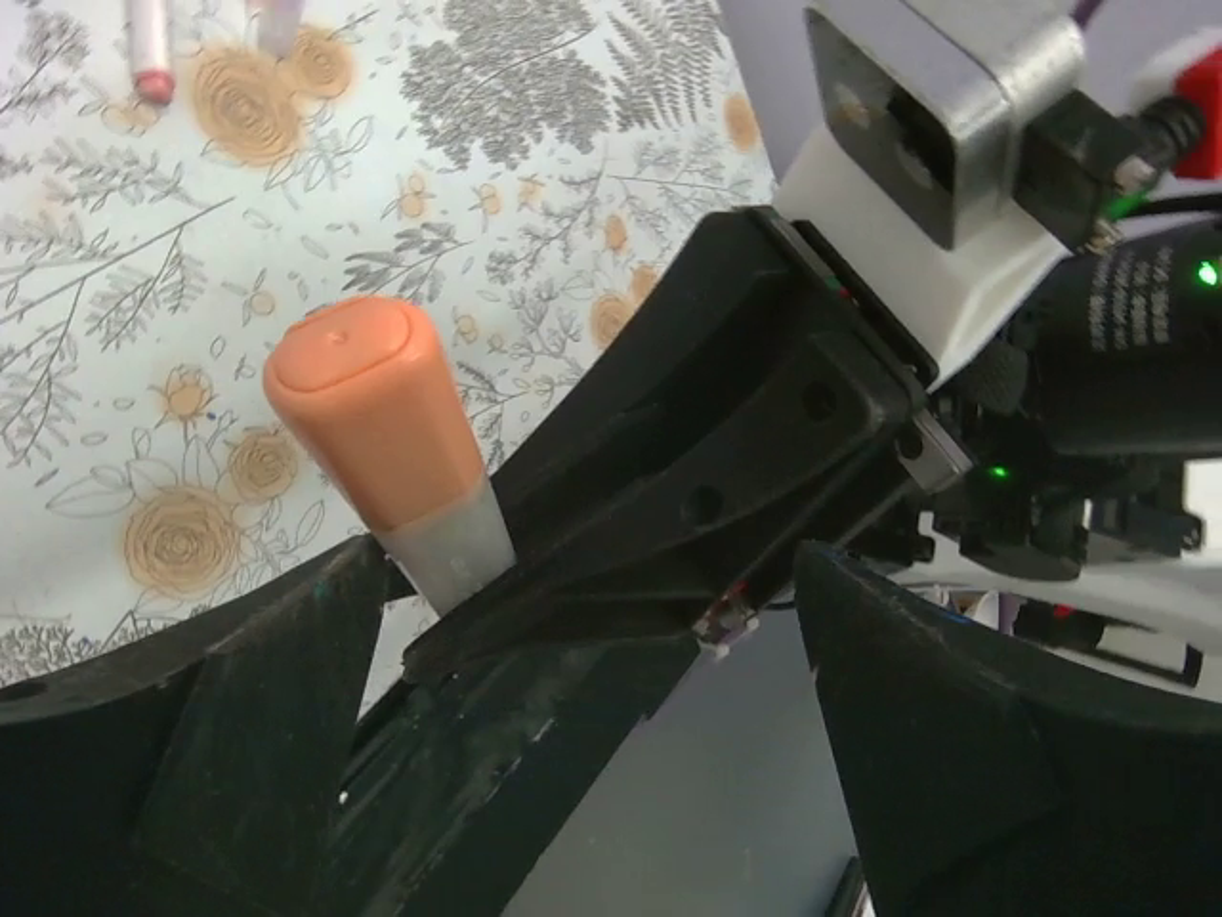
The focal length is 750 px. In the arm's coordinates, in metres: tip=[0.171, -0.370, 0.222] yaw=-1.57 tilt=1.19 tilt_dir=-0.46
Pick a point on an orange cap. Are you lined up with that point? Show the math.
Orange cap: at (358, 381)
Going straight down, the gripper lands at: (512, 554)
Offset right in the picture ≈ -0.062 m
Offset up in the picture ≈ 0.023 m
Picture right, in the arm's axes = (cos(yaw), sin(yaw)) = (cos(-1.57), sin(-1.57)) = (0.001, -1.000)
Picture up, in the arm's axes = (-sin(yaw), cos(yaw)) = (1.000, 0.001)
Move = offset right × picture right + offset up × picture up = -0.062 × (0.001, -1.000) + 0.023 × (1.000, 0.001) = (0.023, 0.062) m
Goal = tip + move = (0.171, -0.370) + (0.023, 0.062) = (0.194, -0.308) m
Length of the move = √(0.023² + 0.062²) = 0.066 m
Lined up (within 0.02 m)? 0.066 ≥ 0.02, so no
